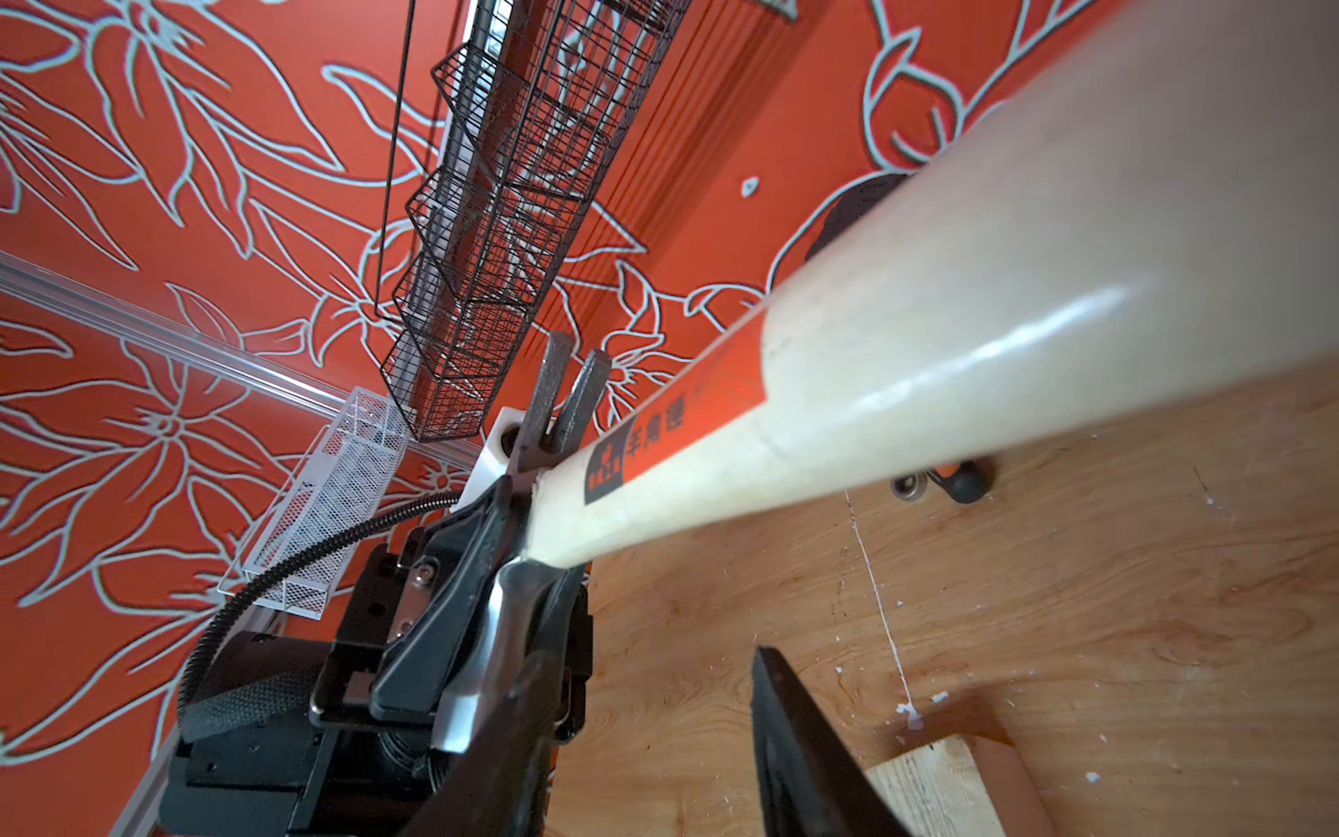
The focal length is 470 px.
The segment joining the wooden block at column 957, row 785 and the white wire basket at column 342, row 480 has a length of 65.1 centimetres.
